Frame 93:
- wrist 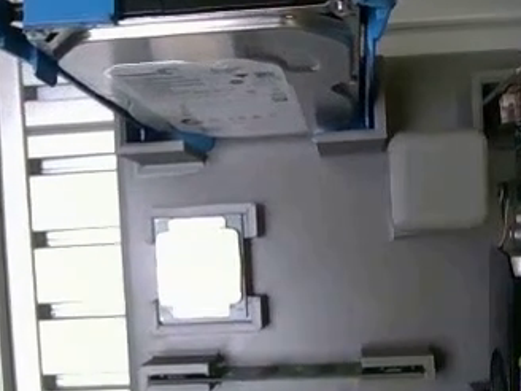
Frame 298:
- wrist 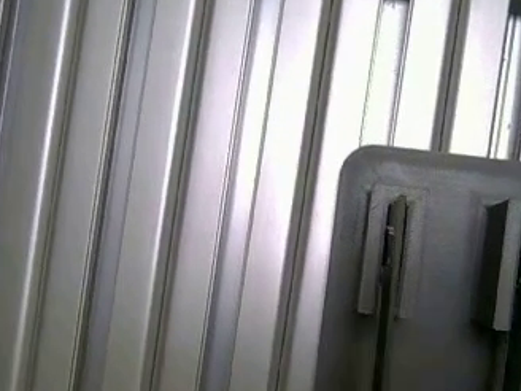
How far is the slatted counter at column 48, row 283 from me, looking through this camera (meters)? 0.203 m
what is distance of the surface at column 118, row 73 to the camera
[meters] 0.209 m
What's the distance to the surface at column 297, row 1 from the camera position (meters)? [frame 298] 0.205 m
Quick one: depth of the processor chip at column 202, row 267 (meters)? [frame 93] 0.316 m
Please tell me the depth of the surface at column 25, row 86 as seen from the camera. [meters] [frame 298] 0.212 m
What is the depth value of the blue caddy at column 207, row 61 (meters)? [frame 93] 0.213 m
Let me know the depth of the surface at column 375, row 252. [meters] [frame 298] 0.173 m
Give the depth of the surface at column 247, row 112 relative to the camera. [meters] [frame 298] 0.204 m
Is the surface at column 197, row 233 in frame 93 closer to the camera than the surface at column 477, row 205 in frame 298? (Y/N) N
